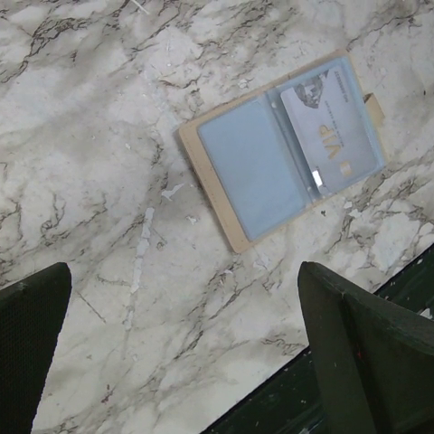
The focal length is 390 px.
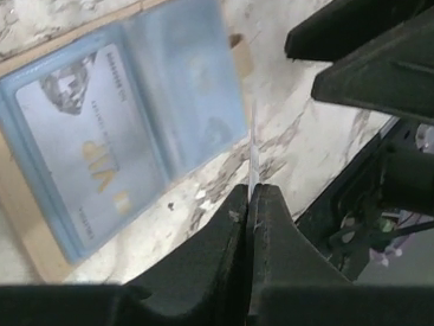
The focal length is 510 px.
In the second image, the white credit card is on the left.
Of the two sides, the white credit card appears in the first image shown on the right.
